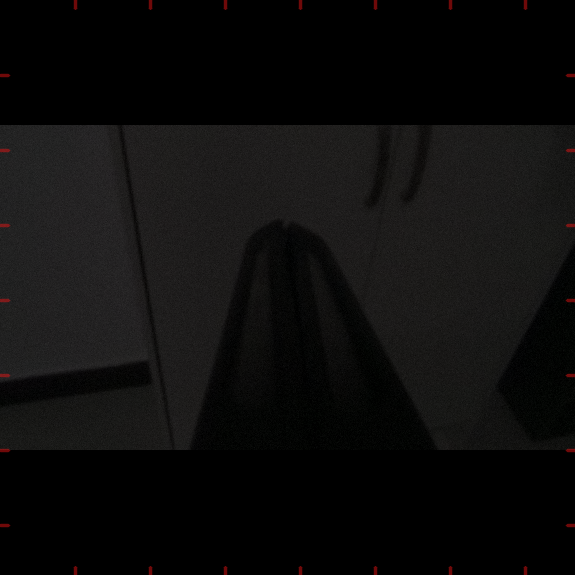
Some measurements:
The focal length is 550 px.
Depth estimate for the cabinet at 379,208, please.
559 mm.
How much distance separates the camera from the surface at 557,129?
550 mm.
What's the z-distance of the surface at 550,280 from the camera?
724 mm.
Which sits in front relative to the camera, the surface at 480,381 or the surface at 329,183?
The surface at 329,183.
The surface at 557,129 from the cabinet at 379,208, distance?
185 mm.
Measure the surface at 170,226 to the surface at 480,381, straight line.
575 mm.
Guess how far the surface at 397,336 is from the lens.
723 mm.
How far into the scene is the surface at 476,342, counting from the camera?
786 mm.
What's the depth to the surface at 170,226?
493 mm.
